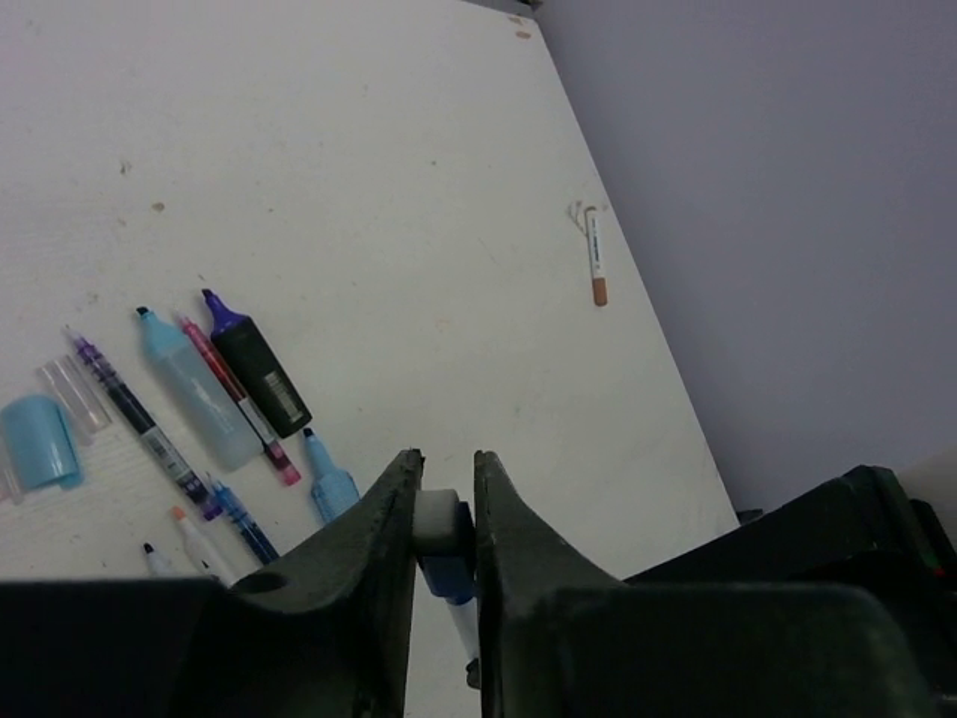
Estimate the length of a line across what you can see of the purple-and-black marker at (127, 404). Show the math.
Actual size: about 12.1 cm
Edge pixels: (68, 328), (214, 516)
Size in the image = sqrt((214 - 68)^2 + (516 - 328)^2) = 238 px
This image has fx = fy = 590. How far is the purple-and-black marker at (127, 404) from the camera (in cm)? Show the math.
Distance from the camera = focal length * actual size / size in the image = 590 * 12.1 / 238 = 30.0 cm
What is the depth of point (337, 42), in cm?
47.7
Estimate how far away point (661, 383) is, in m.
0.693
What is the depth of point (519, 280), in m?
0.559
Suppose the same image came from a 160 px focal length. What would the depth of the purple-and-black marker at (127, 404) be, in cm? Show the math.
Distance from the camera = focal length * actual size / size in the image = 160 * 12.1 / 238 = 8.1 cm
